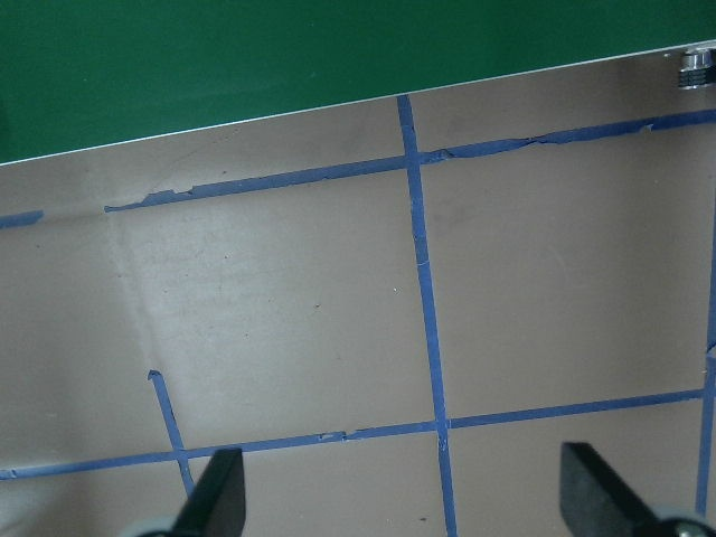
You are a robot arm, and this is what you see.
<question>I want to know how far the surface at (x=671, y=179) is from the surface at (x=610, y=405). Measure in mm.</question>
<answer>about 202 mm</answer>
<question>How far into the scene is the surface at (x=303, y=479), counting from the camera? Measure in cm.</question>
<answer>about 48.8 cm</answer>
